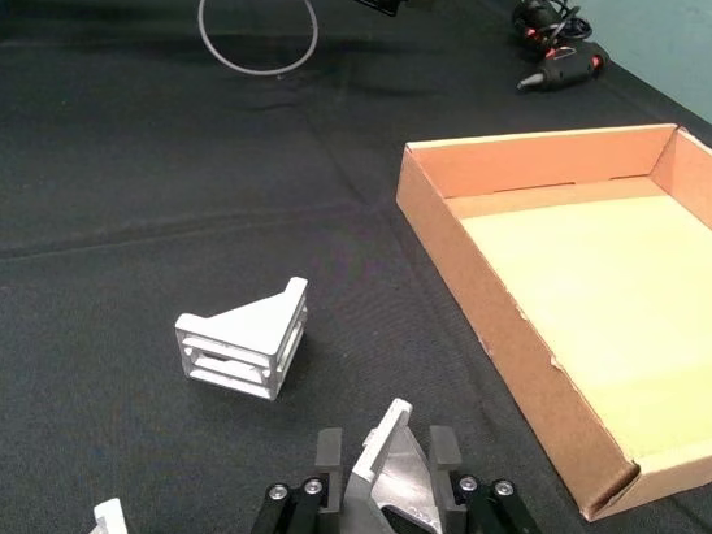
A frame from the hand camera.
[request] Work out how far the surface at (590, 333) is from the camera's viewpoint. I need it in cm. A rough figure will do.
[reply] 26 cm.
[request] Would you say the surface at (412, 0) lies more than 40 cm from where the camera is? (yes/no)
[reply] No.
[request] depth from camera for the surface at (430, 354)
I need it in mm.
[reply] 233 mm.
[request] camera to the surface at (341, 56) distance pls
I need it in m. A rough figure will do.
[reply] 0.46 m.
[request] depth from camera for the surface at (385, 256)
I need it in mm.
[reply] 277 mm.
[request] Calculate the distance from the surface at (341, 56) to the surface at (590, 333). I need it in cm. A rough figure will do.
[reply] 33 cm.
